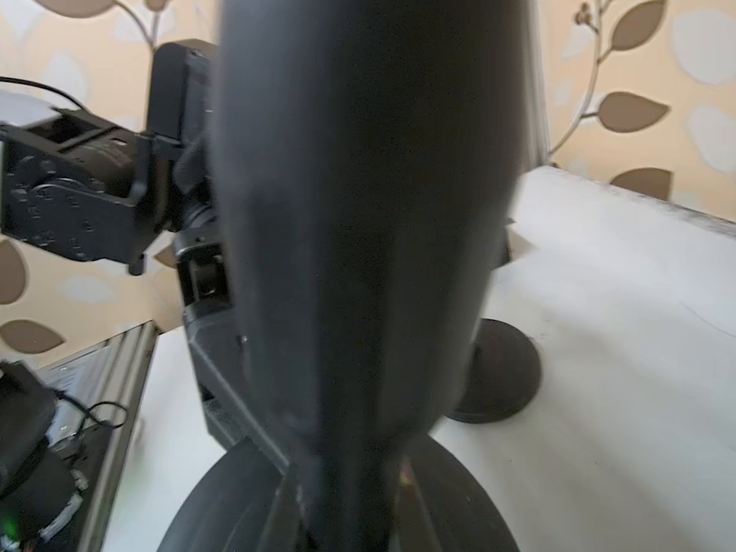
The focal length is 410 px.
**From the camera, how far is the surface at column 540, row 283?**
Roughly 478 mm.

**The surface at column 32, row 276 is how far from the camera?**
Somewhere near 605 mm.

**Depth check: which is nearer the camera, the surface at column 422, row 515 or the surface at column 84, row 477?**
Closer: the surface at column 422, row 515

